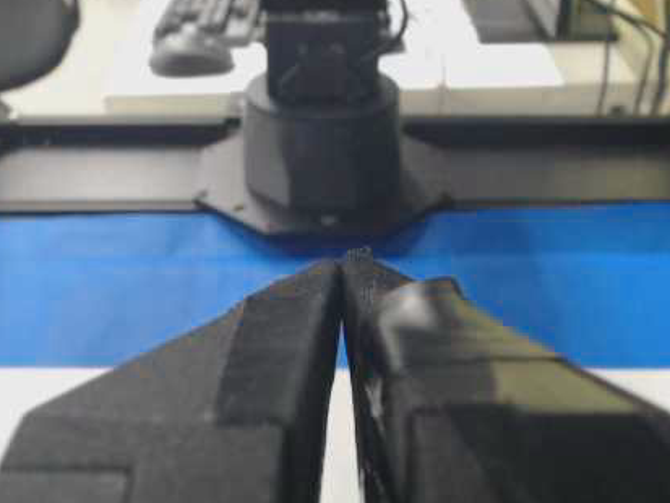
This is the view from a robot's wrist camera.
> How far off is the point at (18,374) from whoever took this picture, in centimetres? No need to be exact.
Approx. 57 cm.
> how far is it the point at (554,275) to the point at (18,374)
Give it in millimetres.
Approx. 329 mm.
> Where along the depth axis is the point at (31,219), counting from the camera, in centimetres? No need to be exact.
Approx. 74 cm.
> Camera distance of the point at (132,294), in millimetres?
Approx. 651 mm.
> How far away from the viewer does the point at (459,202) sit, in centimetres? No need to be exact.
Approx. 75 cm.
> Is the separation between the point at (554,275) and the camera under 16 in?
Nope.
